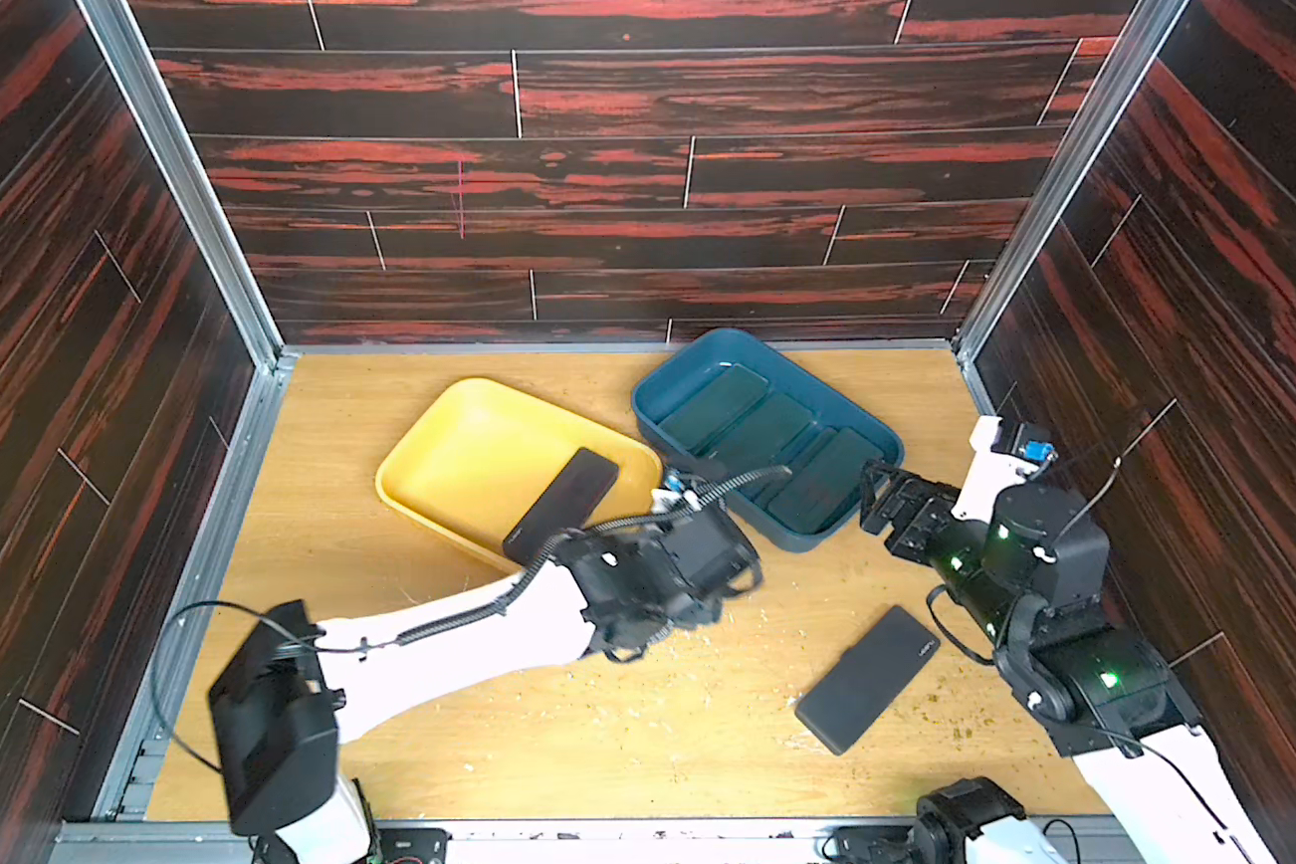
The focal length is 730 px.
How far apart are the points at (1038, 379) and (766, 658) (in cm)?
59.1
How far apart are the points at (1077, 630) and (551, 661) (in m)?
0.372
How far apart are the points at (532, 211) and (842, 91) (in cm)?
43.0
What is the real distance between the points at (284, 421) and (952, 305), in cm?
108.6
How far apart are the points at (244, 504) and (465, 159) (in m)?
0.578
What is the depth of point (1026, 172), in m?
1.007
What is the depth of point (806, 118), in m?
0.949
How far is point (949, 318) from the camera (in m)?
1.214
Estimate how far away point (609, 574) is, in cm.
54.1
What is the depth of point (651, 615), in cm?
53.9
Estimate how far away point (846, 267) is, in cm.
113.1
